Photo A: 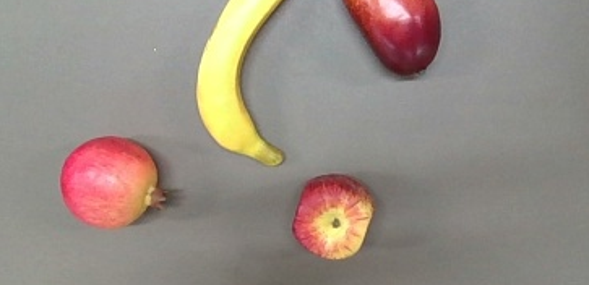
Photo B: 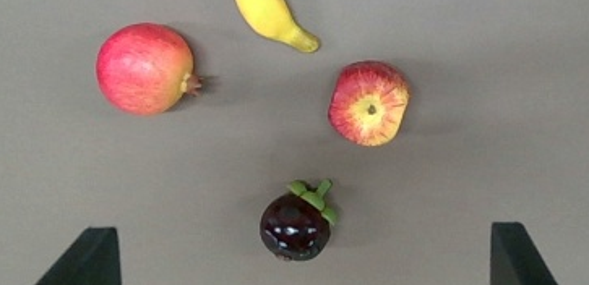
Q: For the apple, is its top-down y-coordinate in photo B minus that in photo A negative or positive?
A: negative
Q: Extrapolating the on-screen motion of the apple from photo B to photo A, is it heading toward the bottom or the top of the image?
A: the bottom
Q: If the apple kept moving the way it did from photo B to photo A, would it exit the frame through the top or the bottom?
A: the bottom
